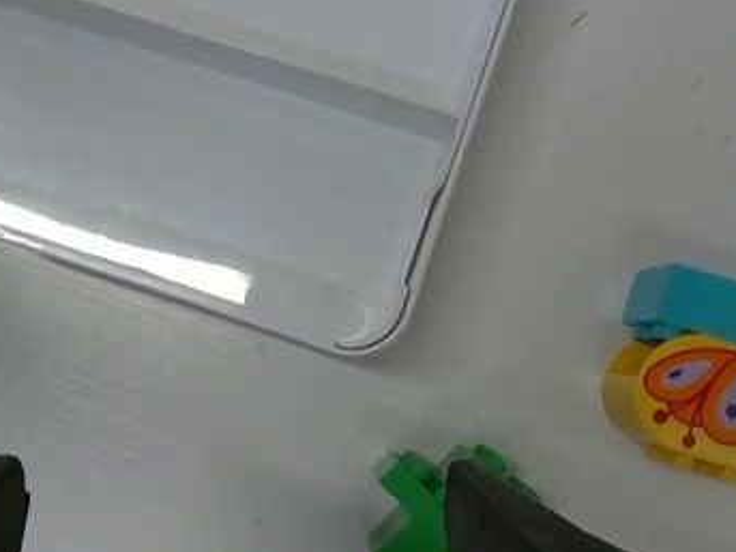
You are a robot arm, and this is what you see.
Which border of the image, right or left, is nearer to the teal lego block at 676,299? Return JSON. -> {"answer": "right"}
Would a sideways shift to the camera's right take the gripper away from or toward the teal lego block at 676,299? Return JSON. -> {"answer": "toward"}
